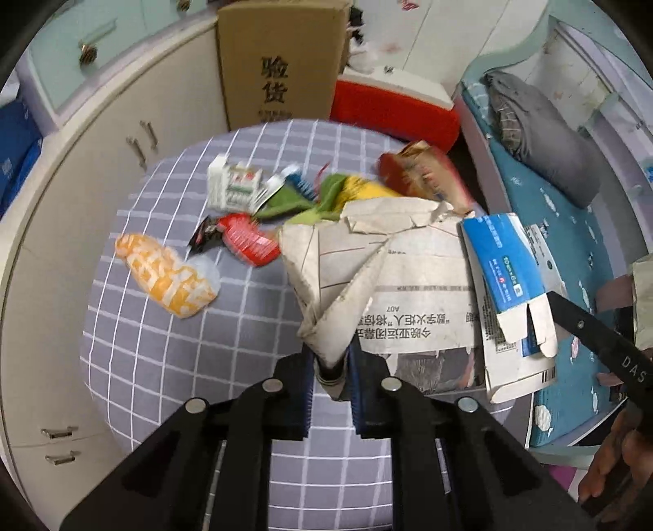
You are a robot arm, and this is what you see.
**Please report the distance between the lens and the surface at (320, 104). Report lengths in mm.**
842

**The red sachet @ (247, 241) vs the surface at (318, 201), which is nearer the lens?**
red sachet @ (247, 241)

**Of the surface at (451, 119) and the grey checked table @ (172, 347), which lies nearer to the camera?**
grey checked table @ (172, 347)

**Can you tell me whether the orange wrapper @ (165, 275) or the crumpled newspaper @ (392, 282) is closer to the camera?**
crumpled newspaper

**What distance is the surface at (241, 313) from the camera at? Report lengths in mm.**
231

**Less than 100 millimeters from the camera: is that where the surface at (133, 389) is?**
nope

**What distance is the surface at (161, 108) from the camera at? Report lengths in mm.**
461

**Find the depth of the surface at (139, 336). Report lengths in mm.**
204

